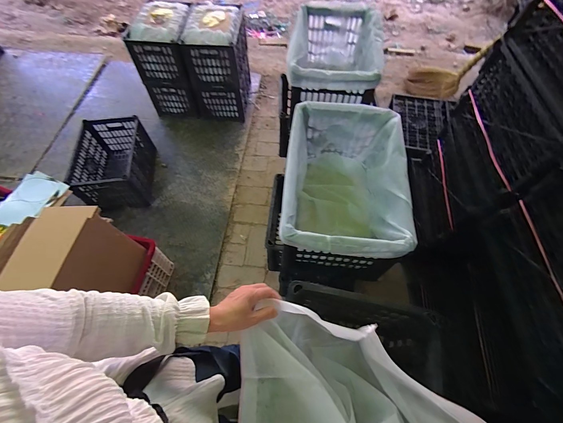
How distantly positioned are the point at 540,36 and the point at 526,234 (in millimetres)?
531

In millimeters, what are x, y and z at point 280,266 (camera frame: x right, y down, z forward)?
(-4, 218, 1062)

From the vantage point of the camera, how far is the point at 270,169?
1.62 meters

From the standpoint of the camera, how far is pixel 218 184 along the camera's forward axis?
1603 millimetres

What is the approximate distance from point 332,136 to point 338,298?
540 millimetres

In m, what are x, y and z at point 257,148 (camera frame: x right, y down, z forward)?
(-0.159, -0.411, 1.760)

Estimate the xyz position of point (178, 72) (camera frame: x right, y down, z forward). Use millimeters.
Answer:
(-594, -805, 1549)

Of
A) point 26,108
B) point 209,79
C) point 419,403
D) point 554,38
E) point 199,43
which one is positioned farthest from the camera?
point 26,108

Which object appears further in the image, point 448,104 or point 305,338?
point 448,104

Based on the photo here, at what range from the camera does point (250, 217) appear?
1.49 m

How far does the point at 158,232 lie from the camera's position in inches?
56.06

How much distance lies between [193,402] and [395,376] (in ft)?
1.14

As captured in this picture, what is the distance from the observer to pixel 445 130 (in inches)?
44.90

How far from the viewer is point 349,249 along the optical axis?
63.5cm

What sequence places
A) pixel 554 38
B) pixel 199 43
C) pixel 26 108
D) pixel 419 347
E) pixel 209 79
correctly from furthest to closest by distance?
pixel 26 108 > pixel 209 79 > pixel 199 43 > pixel 554 38 > pixel 419 347

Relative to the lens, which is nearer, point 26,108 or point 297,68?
point 297,68

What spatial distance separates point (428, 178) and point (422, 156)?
0.14 meters

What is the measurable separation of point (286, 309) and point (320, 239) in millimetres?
176

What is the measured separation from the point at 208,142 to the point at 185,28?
609 mm

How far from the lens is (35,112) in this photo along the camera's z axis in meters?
1.85

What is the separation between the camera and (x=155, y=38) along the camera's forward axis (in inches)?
55.72

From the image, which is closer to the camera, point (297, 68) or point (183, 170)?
point (297, 68)

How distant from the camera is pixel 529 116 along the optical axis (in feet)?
2.41
